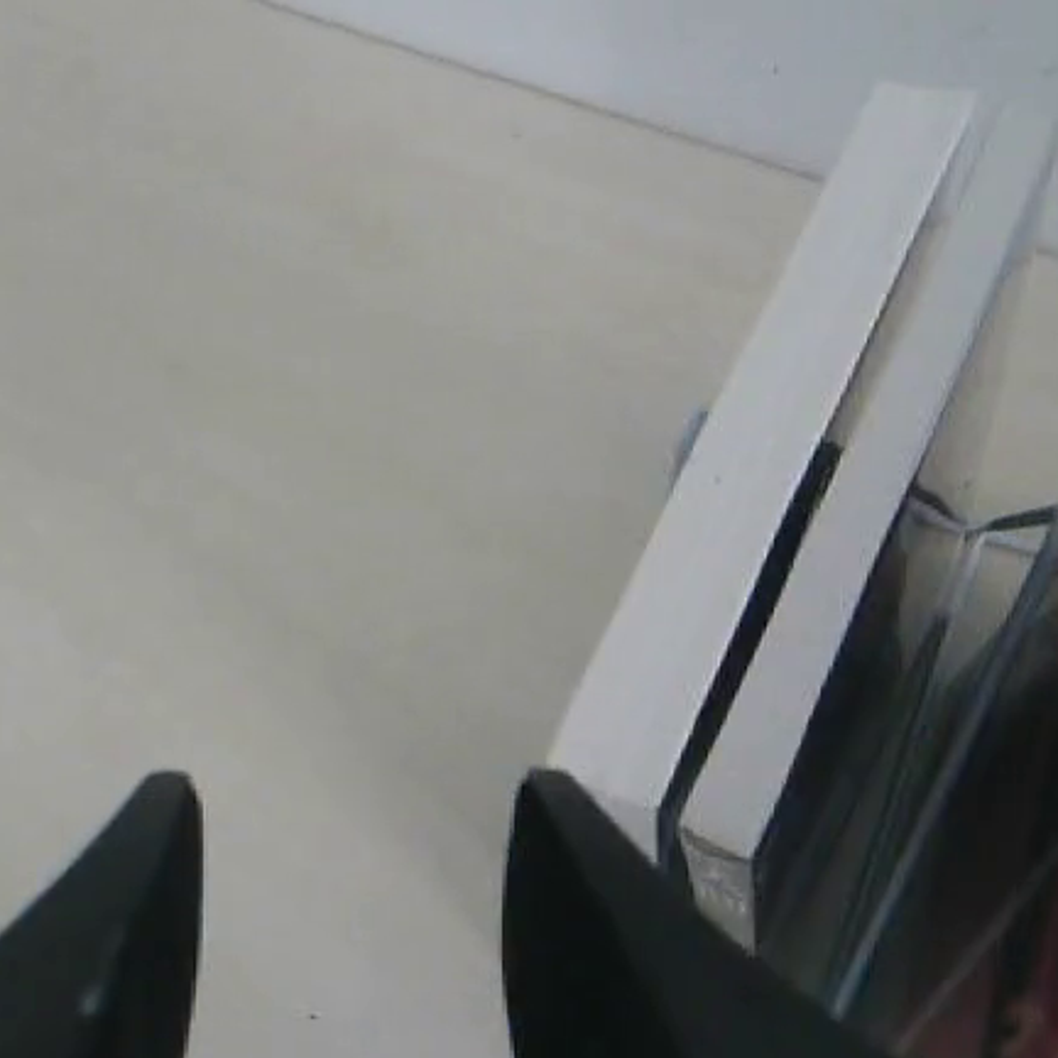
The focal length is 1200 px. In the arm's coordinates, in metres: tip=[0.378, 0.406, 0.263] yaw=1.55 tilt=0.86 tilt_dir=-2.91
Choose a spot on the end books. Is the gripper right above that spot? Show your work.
End books: pixel (809, 417)
Spot straight below the gripper: (591, 1052)
Offset right in the picture ≈ 0.058 m
Offset up in the picture ≈ 0.081 m
Picture right, in the arm's axes = (cos(yaw), sin(yaw)) = (cos(1.55), sin(1.55)) = (0.021, 1.000)
Picture up, in the arm's axes = (-sin(yaw), cos(yaw)) = (-1.000, 0.021)
Move = offset right × picture right + offset up × picture up = 0.058 × (0.021, 1.000) + 0.081 × (-1.000, 0.021) = (-0.080, 0.060) m
New position = tip + move = (0.378, 0.406) + (-0.080, 0.060) = (0.298, 0.466) m
Distance to move = √((-0.080)² + 0.060²) = 0.100 m
Lined up (within 0.02 m)? 0.100 ≥ 0.02, so no
